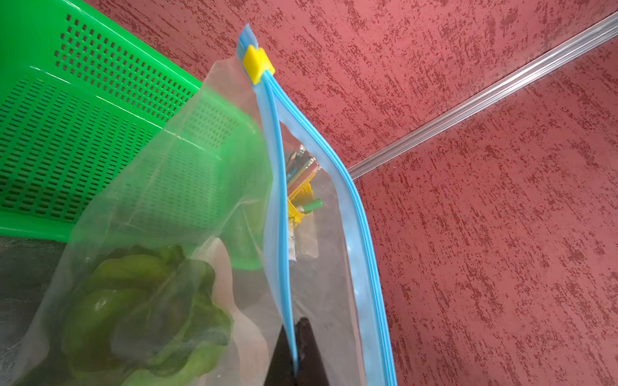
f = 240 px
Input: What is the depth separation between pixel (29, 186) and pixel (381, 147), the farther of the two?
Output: Around 61.7 cm, I think.
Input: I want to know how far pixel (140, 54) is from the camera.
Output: It's 31.4 cm away.
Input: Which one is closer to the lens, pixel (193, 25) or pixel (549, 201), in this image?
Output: Pixel (193, 25), it seems.
